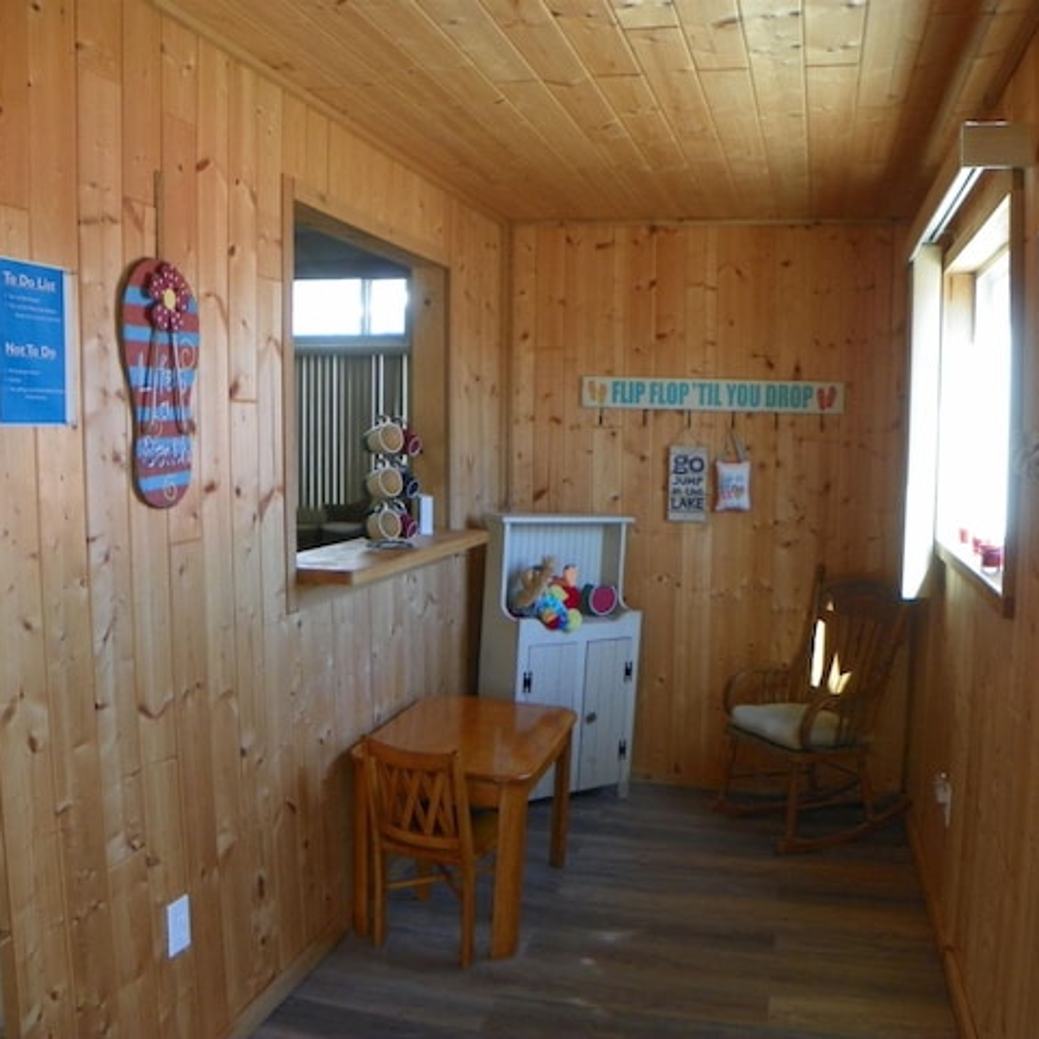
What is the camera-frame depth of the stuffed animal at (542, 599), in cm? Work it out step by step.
Opposite edges: (550, 557), (550, 630)
Actual span across the view ≈ 29.5 cm
Apparent span = 630 - 557 = 73 px
Focal length ≈ 1000 px
Distance from the camera = focal length * actual span / apparent span = 1000 * 29.5 / 73 = 404.1 cm
